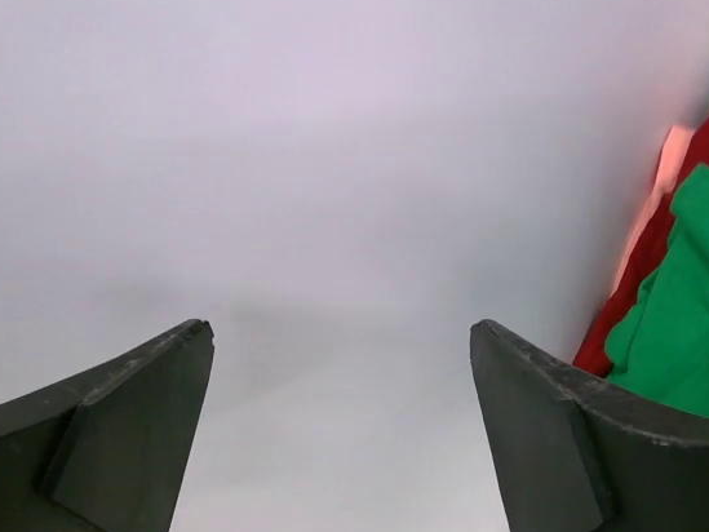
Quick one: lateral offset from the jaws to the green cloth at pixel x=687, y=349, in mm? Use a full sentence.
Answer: The side offset from the fingertips to the green cloth at pixel x=687, y=349 works out to 199 millimeters to the right.
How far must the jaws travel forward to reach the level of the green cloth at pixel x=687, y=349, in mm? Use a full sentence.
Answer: Moving straight along its axis, the tool tip reaches the level of the green cloth at pixel x=687, y=349 after 64 millimeters.
